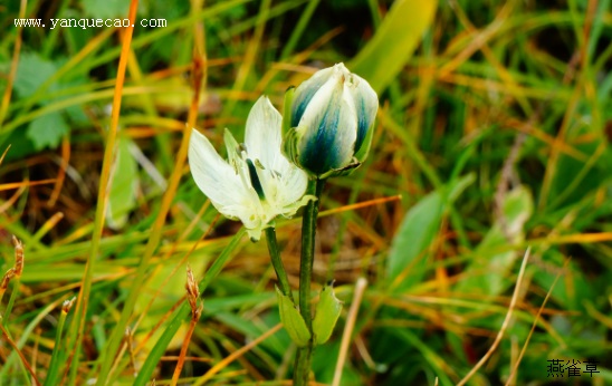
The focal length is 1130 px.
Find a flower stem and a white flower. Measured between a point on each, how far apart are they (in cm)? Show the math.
Flower stem: pixel (278, 262), depth ≈ 17.2 cm
White flower: pixel (250, 173), depth ≈ 17.8 cm
Difference in the image plane ≈ 1.4 cm
Depth difference = 17.8 - 17.2 = 0.6 cm
Total distance = √(difference in the image plane² + depth difference²) = √(1.4² + 0.6²) = 1.5 cm
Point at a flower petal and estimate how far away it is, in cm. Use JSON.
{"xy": [328, 127], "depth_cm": 16.4}
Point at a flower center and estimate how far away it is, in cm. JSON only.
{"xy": [255, 180], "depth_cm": 17.7}
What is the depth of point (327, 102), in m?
0.164
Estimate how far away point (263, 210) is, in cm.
17.6
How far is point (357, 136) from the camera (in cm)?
17.0
